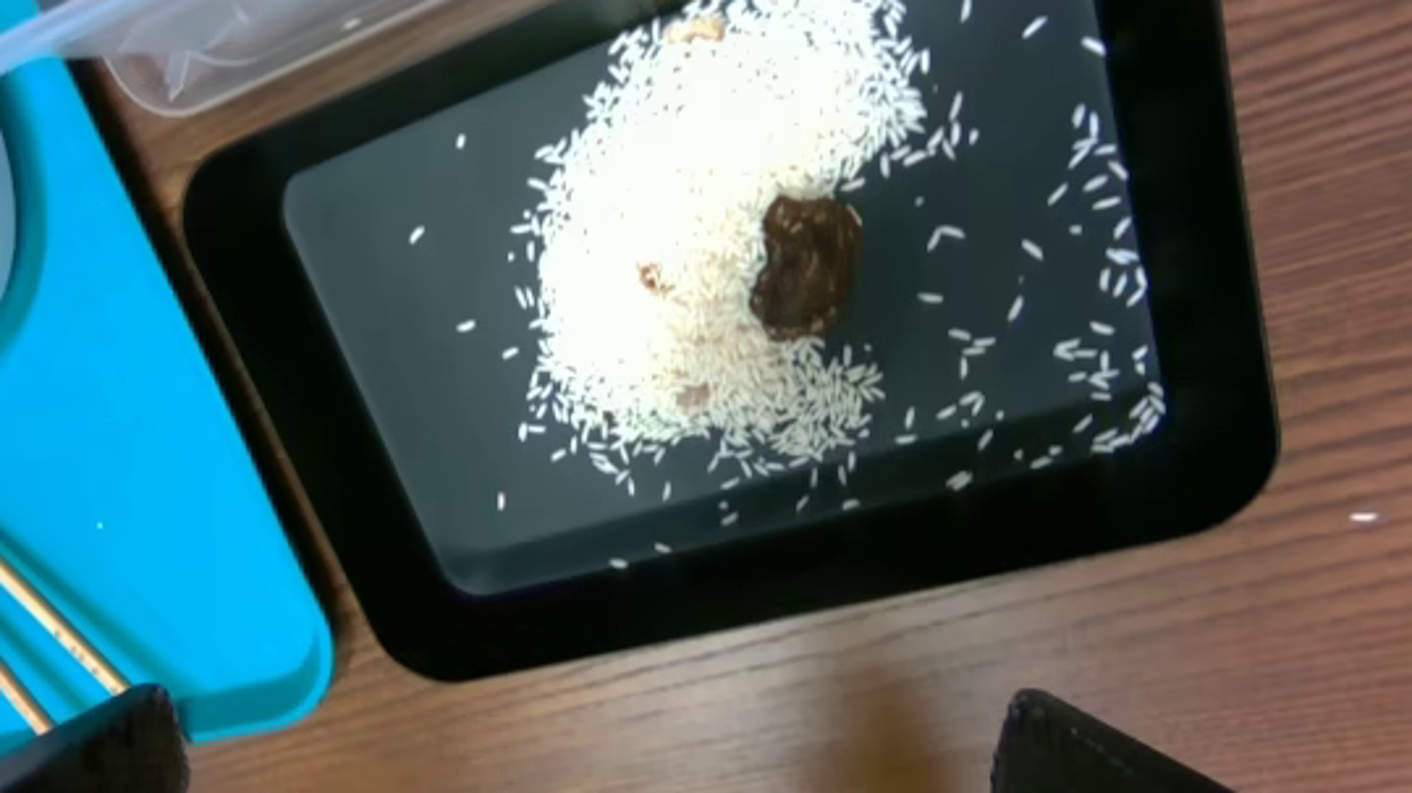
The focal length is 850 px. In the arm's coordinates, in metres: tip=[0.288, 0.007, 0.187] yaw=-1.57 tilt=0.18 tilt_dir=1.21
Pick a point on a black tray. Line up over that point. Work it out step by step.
Black tray: pixel (467, 613)
Where the gripper would land: (690, 323)
Offset right in the image: about -0.079 m
Offset up in the image: about -0.116 m
Image right, in the arm's axes = (cos(yaw), sin(yaw)) = (cos(-1.57), sin(-1.57)) = (0.001, -1.000)
Image up, in the arm's axes = (-sin(yaw), cos(yaw)) = (1.000, 0.001)
Move = offset right * image right + offset up * image up = -0.079 * (0.001, -1.000) + (-0.116) * (1.000, 0.001) = (-0.116, 0.079) m
New position = tip + move = (0.288, 0.007) + (-0.116, 0.079) = (0.172, 0.086) m
Length of the move = sqrt((-0.116)^2 + 0.079^2) = 0.140 m
Lined up before the move (within 0.02 m)? 0.140 >= 0.02, so no
